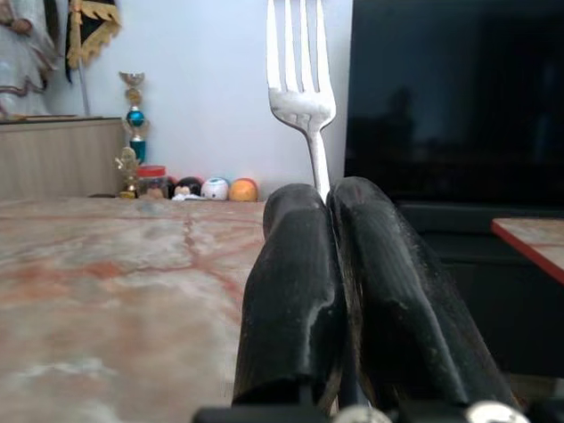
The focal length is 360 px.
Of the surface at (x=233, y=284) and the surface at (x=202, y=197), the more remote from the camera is the surface at (x=202, y=197).
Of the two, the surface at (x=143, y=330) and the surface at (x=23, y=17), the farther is the surface at (x=23, y=17).
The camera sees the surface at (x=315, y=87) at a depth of 122 millimetres.
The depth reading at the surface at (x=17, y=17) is 1098 millimetres.
